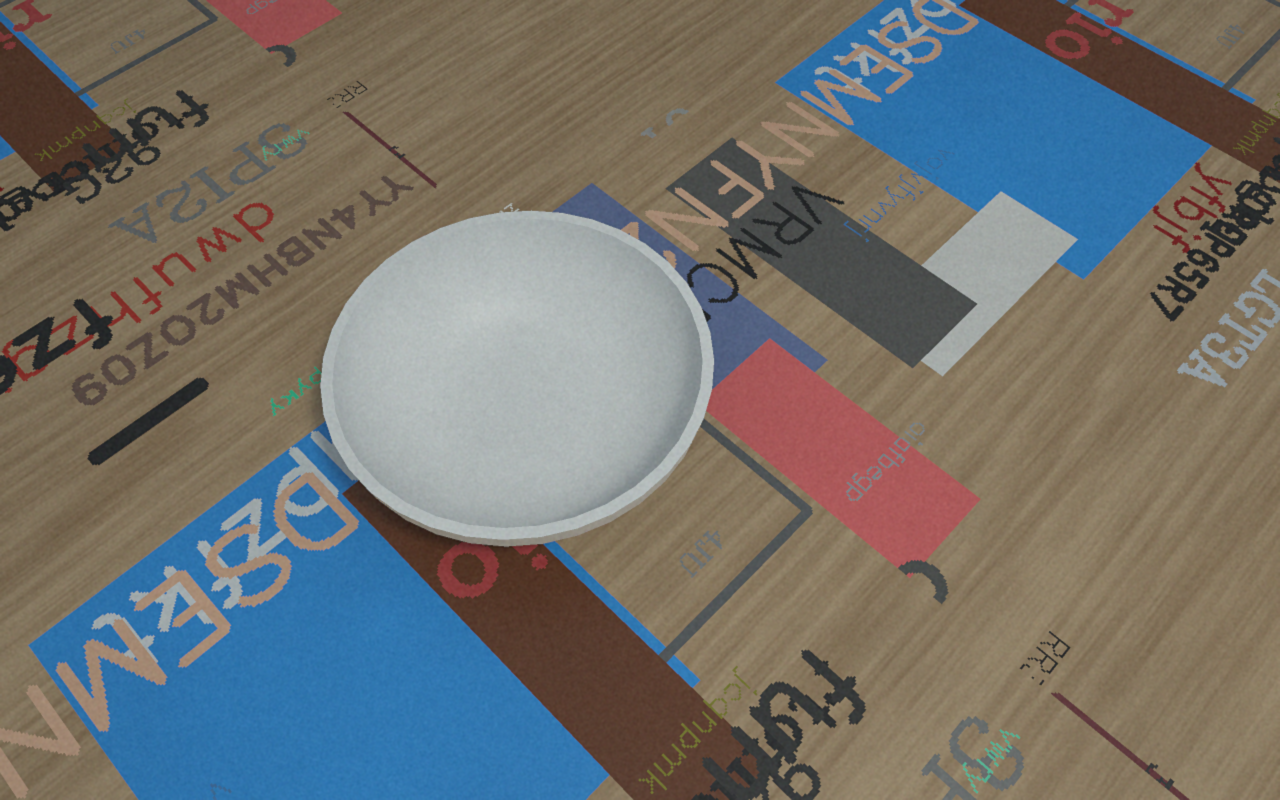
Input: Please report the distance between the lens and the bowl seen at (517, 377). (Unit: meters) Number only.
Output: 0.294
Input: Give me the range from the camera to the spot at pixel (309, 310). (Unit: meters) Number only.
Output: 0.312
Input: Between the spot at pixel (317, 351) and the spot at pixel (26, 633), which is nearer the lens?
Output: spot at pixel (26, 633)
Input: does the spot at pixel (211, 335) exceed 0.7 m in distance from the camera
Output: nope
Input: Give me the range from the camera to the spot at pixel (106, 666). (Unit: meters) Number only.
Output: 0.254
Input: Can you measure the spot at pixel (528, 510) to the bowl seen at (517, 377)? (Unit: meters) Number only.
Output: 0.044
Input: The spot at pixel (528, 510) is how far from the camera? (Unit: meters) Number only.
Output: 0.269
